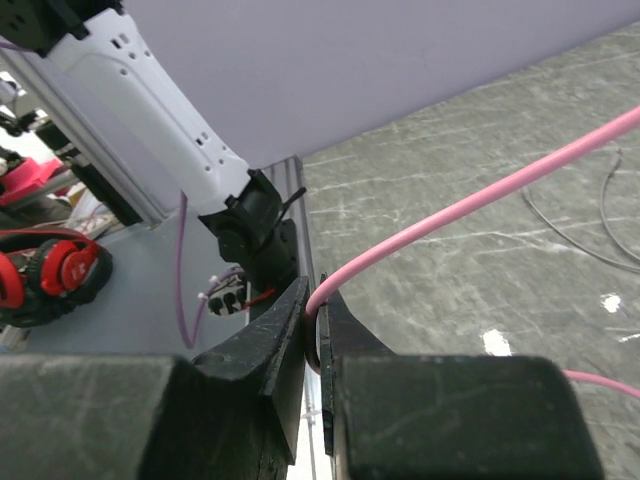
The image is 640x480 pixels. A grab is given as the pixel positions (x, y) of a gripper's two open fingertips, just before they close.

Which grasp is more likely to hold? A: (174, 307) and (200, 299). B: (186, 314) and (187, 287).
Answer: A

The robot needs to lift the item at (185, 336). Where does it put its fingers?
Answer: [[172, 309], [202, 302]]

